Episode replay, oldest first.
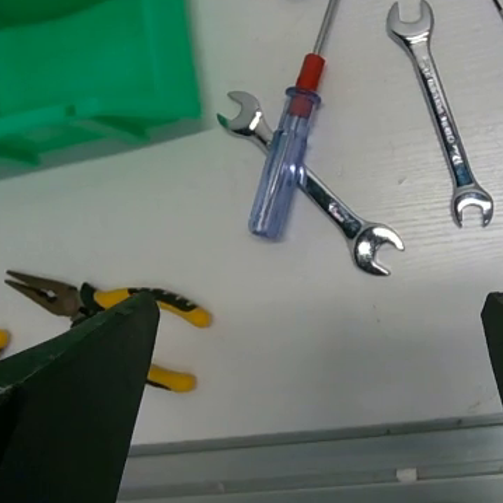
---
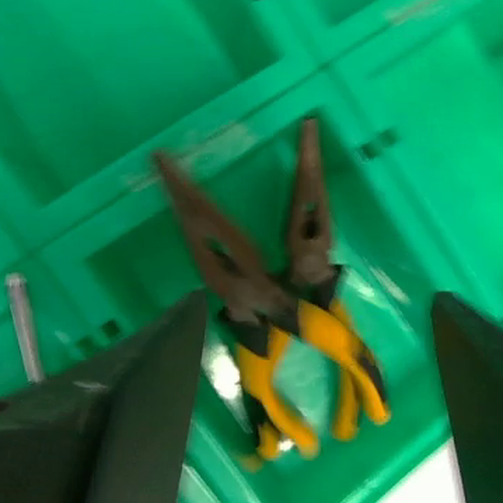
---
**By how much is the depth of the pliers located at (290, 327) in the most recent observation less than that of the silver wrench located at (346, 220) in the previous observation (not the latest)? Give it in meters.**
0.131 metres.

